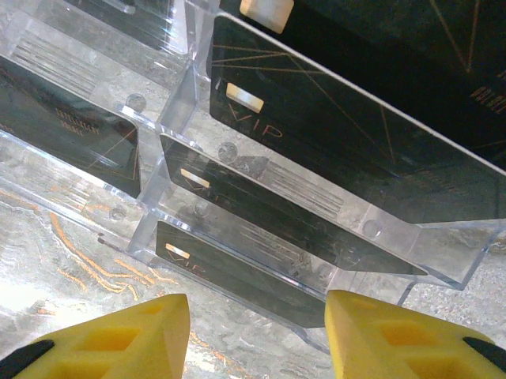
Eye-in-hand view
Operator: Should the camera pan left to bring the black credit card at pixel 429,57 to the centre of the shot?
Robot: No
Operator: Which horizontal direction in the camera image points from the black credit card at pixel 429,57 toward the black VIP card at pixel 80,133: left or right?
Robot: Left
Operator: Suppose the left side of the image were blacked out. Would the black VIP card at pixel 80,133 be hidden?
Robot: Yes
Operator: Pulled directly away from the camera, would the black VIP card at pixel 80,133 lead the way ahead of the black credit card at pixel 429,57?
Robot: Yes
